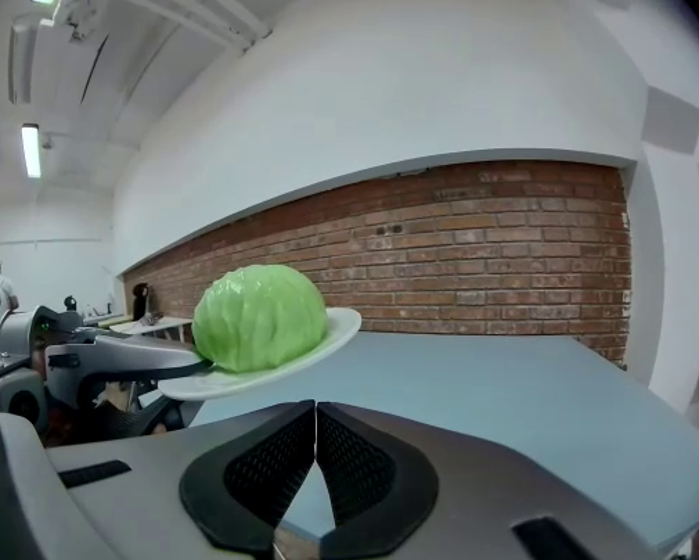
Q: Which one is deeper in the image, the point at (414,300) or the point at (158,326)?
A: The point at (158,326).
Q: Depth-wise, which is further back, the point at (388,215) or the point at (237,216)?
A: The point at (237,216).
Q: How much distance separates the camera from the point at (248,191)? Roughly is fine.
A: Approximately 38 inches.
